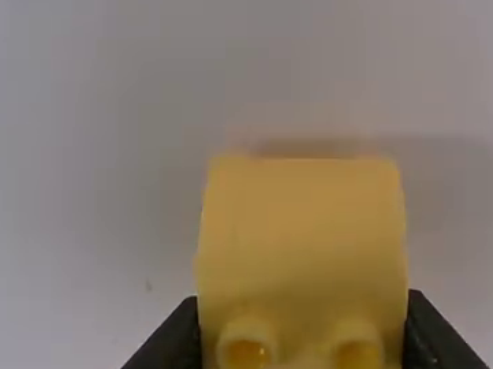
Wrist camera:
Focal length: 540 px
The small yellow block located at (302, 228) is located 2.2cm from the end effector's fingertips.
